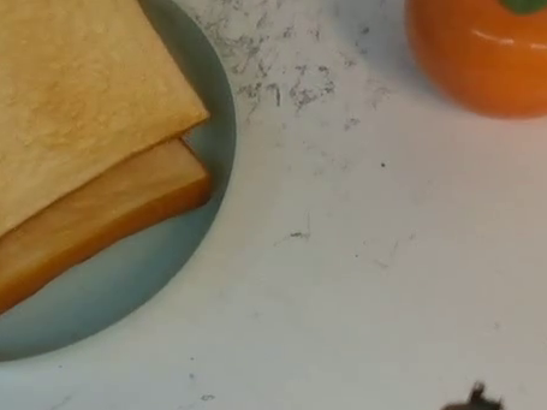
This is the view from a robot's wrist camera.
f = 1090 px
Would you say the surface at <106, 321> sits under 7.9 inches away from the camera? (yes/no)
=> No
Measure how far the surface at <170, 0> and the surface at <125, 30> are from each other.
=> 1.5 inches
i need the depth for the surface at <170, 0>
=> 17.3 inches
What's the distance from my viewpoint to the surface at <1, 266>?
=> 15.0 inches
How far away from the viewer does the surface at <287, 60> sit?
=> 17.9 inches
